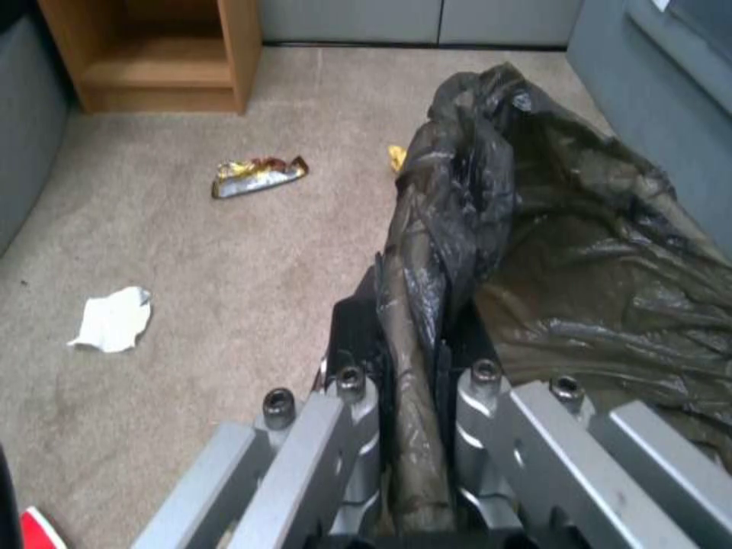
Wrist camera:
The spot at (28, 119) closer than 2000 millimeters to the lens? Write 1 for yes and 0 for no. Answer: 1
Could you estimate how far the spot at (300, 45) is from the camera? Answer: That's 1158 millimeters.
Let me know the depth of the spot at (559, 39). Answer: It's about 1150 millimeters away.
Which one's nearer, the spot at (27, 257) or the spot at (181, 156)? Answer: It looks like the spot at (27, 257) is nearer.
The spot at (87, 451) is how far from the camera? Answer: 515 millimeters, roughly.
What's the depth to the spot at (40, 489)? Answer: Its depth is about 489 millimeters.
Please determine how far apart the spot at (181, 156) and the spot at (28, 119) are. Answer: That's roughly 285 millimeters.
